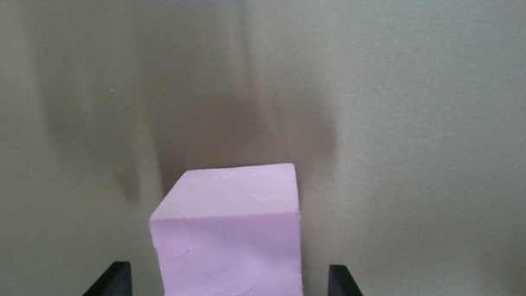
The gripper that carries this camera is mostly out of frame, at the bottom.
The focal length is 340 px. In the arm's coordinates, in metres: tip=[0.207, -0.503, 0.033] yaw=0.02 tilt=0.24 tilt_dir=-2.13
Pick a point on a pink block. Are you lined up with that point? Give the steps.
Pink block: at (225, 227)
Going straight down, the gripper lands at: (230, 282)
Gap right in the image ≈ 0.003 m
Gap up in the image ≈ 0.040 m
Image right, in the arm's axes = (cos(yaw), sin(yaw)) = (cos(0.02), sin(0.02)) = (1.000, 0.020)
Image up, in the arm's axes = (-sin(yaw), cos(yaw)) = (-0.020, 1.000)
Move = gap right × image right + gap up × image up = 0.003 × (1.000, 0.020) + 0.040 × (-0.020, 1.000) = (0.002, 0.040) m
Goal = tip + move = (0.207, -0.503) + (0.002, 0.040) = (0.209, -0.463) m
Length of the move = √(0.002² + 0.040²) = 0.040 m
Lined up (within 0.02 m)? 0.040 ≥ 0.02, so no
